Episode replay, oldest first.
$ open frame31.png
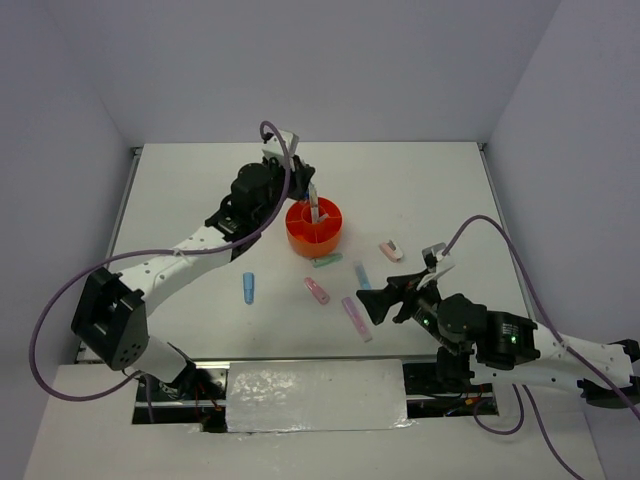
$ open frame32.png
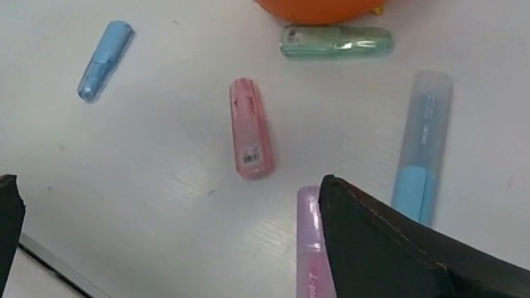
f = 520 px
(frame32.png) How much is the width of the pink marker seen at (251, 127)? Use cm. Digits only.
2.7
